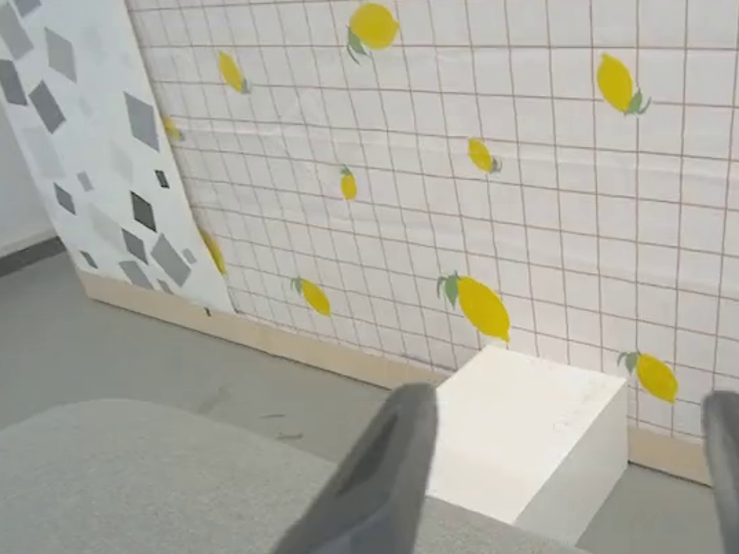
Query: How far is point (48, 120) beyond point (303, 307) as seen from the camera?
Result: 26.1 centimeters
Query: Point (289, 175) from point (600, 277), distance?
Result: 51.2 centimeters
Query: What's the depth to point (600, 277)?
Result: 78.1 centimeters
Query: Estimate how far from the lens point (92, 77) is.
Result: 130.7 centimeters
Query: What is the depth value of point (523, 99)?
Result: 76.0 centimeters
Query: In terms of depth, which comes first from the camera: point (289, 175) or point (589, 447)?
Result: Point (589, 447)
